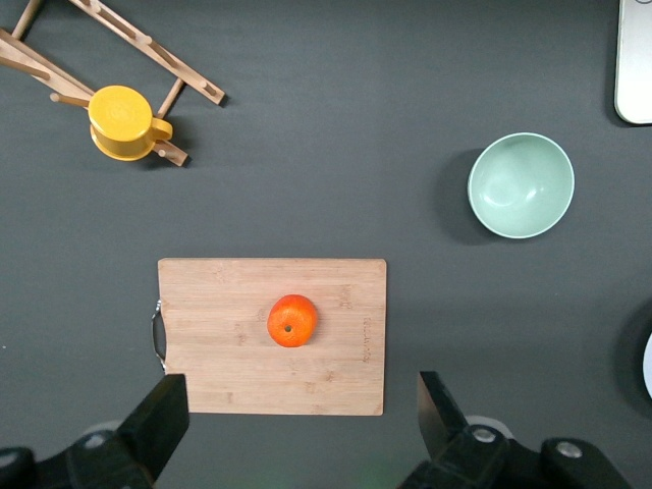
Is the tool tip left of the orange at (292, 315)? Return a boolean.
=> false
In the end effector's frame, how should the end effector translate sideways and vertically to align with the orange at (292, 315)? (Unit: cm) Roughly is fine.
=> 4 cm left and 6 cm down
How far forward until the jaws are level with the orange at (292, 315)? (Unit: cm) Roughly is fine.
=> approximately 35 cm
